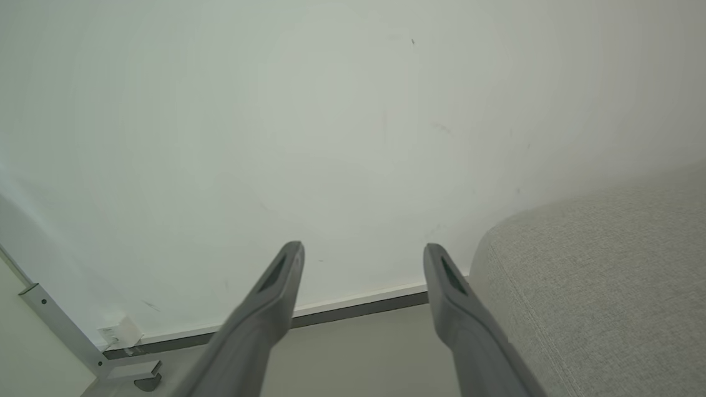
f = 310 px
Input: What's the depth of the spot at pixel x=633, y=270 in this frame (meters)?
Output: Roughly 0.246 m.
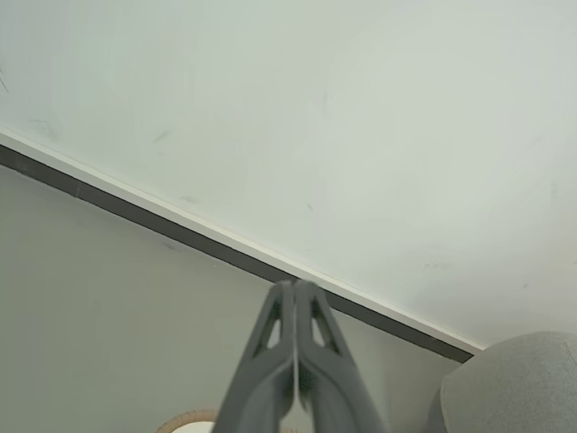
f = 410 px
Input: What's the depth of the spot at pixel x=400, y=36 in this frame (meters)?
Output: Roughly 0.584 m.
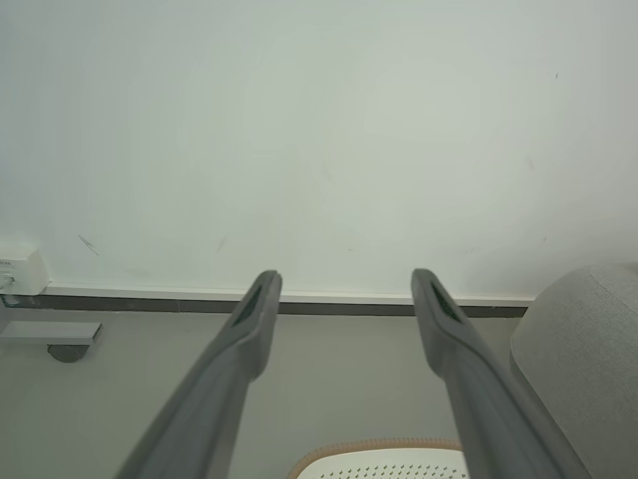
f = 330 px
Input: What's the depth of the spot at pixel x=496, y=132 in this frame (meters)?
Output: Roughly 0.618 m.
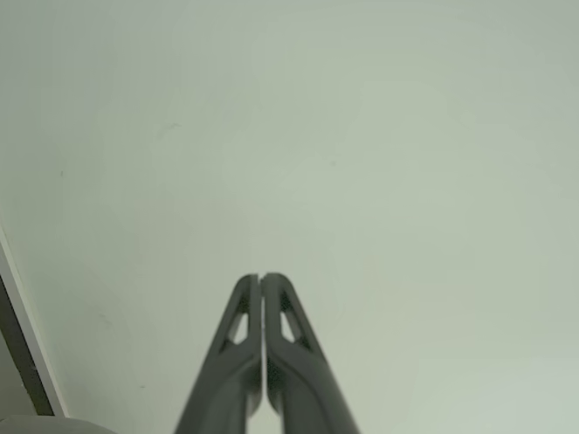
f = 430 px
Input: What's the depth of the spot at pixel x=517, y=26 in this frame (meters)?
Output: Roughly 0.583 m.
